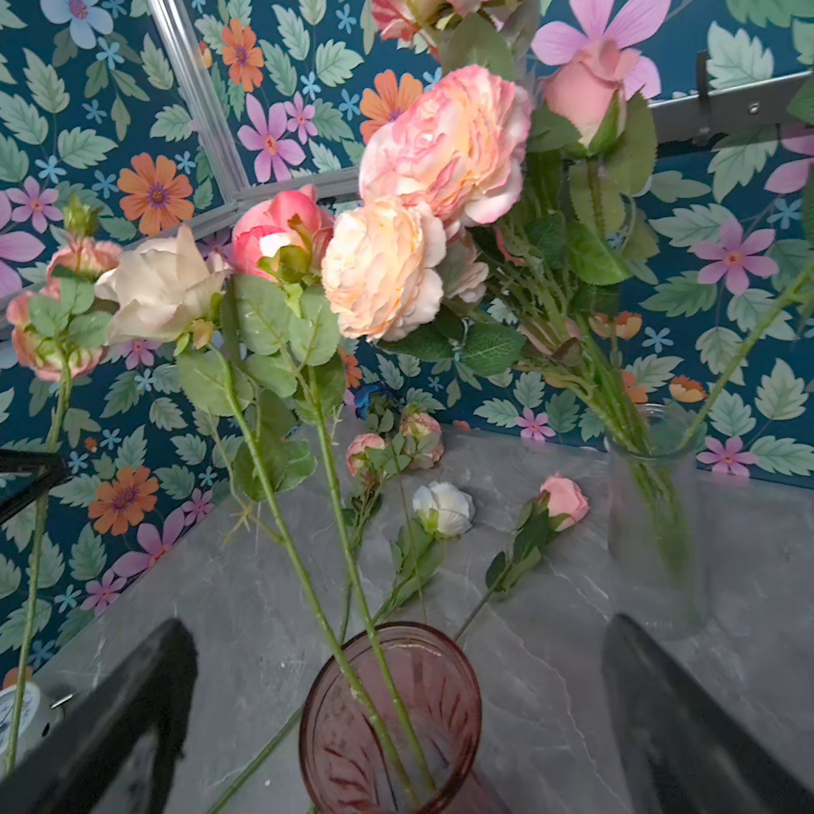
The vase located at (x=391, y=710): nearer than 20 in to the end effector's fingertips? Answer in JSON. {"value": true}
